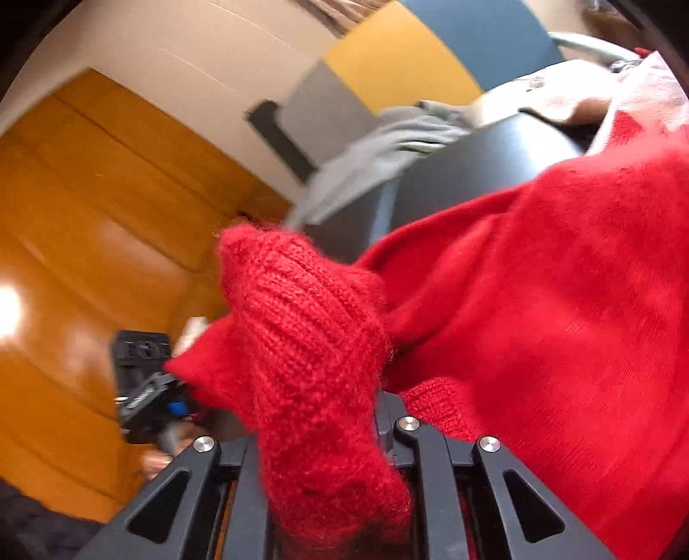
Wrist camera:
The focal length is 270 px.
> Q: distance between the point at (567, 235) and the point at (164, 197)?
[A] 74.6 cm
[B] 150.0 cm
[B]
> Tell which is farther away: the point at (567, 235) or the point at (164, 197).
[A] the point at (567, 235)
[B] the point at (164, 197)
[B]
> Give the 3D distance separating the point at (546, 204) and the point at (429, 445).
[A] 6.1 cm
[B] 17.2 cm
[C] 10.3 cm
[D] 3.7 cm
[B]
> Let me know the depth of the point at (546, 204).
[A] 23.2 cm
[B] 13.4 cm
[B]
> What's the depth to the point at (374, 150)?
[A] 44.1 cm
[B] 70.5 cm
[B]
